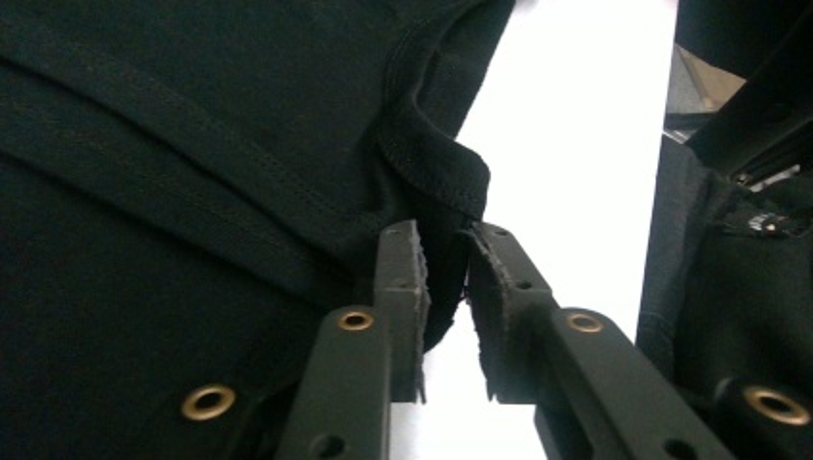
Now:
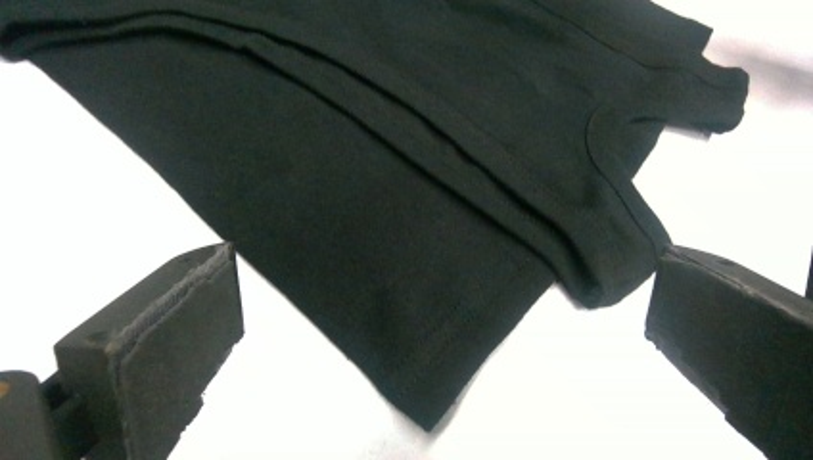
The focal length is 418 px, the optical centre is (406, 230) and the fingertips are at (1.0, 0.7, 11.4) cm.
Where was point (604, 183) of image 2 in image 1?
[383, 174]
